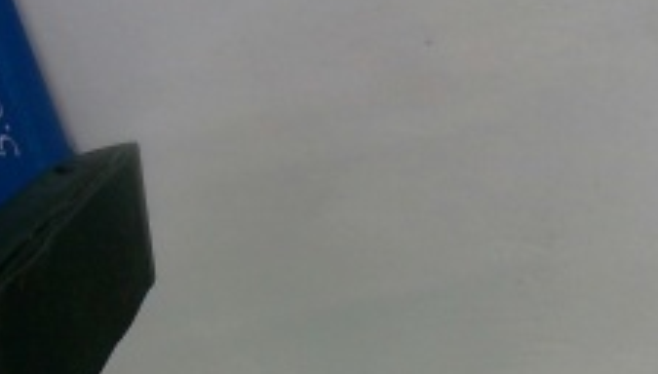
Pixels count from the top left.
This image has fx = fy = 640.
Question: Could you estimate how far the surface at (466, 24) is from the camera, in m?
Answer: approximately 0.172 metres

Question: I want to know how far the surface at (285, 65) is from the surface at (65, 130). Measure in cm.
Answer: approximately 7.0 centimetres

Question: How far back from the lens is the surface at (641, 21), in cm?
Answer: approximately 16.7 centimetres

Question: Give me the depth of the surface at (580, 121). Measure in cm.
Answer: approximately 17.6 centimetres

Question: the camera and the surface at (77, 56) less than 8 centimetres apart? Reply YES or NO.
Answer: NO

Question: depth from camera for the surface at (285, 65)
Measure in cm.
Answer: approximately 18.2 centimetres

